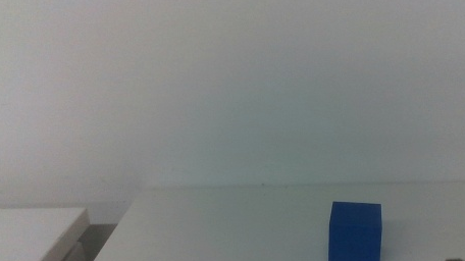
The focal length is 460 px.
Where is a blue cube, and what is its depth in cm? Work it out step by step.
Position in the image: (355, 221)
Edge pixels: (330, 234), (381, 237)
Size in pixels = sqrt((381 - 330)^2 + (237 - 234)^2) = 51 px
Real size ≈ 4.9 cm
Depth = focal length * real size / size in pixels = 460 * 4.9 / 51 = 44.2 cm
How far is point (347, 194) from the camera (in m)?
0.614
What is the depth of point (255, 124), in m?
0.609
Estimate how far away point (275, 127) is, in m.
0.610
